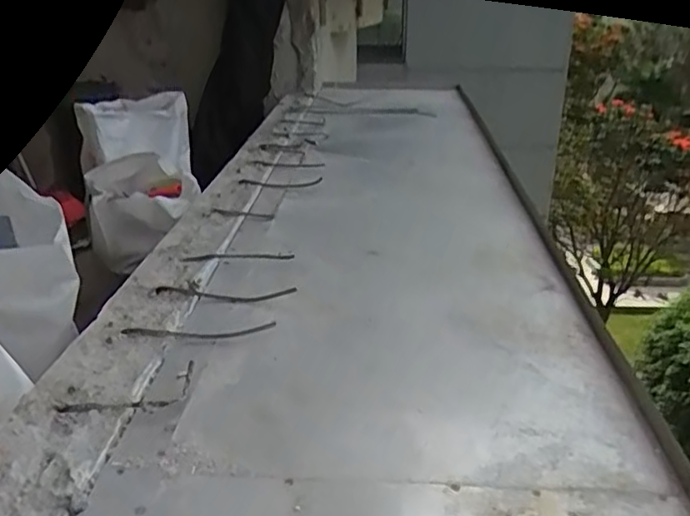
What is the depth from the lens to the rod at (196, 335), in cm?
86.5
